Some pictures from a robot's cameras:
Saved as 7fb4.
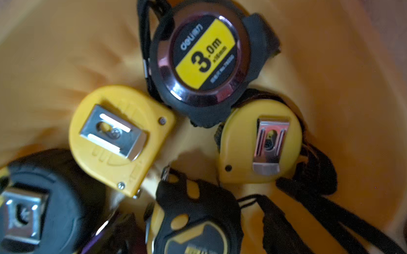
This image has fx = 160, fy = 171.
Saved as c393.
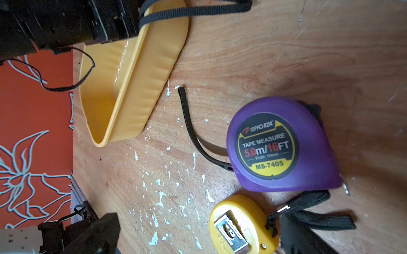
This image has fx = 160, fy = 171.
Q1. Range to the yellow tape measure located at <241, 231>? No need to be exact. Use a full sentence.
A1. The estimated depth of the yellow tape measure located at <241, 231> from the camera is 144 mm.

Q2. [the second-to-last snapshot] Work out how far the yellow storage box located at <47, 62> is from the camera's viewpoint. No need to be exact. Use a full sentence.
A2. The yellow storage box located at <47, 62> lies at roughly 86 mm from the camera.

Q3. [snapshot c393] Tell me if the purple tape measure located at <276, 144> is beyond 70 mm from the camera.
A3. yes

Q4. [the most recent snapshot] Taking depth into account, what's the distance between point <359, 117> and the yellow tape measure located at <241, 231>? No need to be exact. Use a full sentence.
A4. A string stretched from point <359, 117> to the yellow tape measure located at <241, 231> would measure 120 mm.

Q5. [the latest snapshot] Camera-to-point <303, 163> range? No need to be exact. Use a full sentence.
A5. The camera depth at point <303, 163> is 104 mm.

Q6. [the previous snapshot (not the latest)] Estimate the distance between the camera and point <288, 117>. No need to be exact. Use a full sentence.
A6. The distance between the camera and point <288, 117> comes out to 106 mm.

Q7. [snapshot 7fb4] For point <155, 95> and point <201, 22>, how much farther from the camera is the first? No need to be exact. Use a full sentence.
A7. Depth-wise, point <155, 95> exceeds point <201, 22> by 20 mm.

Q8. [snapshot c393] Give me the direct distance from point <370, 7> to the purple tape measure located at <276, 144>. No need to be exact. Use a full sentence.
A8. The distance from point <370, 7> to the purple tape measure located at <276, 144> is 99 mm.

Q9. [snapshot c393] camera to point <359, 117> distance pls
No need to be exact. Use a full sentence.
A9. Point <359, 117> has a depth from the camera of 111 mm.

